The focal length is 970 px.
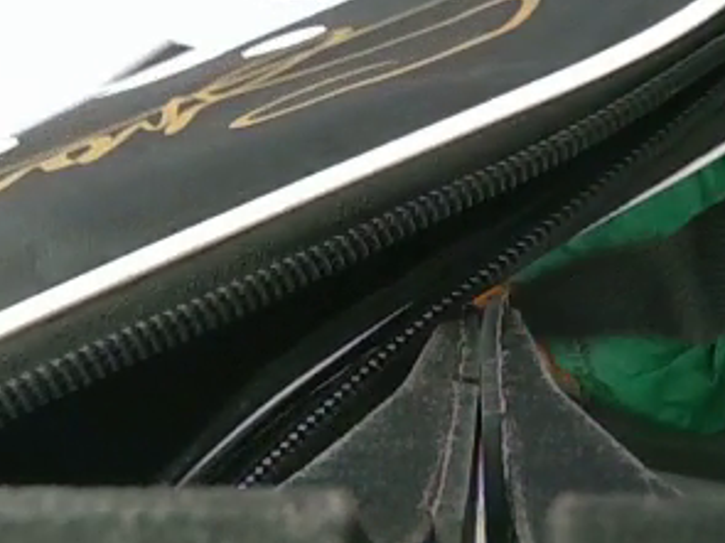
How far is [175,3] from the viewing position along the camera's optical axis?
0.651 metres

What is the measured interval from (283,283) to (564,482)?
0.055m

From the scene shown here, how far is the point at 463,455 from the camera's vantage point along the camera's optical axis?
0.300 ft

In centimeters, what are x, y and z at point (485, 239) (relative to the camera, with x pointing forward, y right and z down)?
(13.6, 1.8, -0.5)

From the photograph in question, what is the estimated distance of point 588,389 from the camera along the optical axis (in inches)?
11.60

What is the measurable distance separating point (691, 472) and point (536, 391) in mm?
208

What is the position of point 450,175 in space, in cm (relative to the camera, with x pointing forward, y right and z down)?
(12.9, 1.2, -1.3)

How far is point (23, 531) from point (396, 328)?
0.328 ft

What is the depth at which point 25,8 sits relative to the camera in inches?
29.12

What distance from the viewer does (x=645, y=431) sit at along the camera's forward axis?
305 millimetres

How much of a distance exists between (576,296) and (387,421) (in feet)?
0.364

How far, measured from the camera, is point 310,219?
127 millimetres

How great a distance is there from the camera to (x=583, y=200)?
0.451ft

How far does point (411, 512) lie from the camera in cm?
7.6

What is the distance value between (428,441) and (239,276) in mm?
43

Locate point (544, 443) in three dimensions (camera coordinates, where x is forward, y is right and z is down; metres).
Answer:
(0.091, 0.017, 0.016)

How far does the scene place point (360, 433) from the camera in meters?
0.097
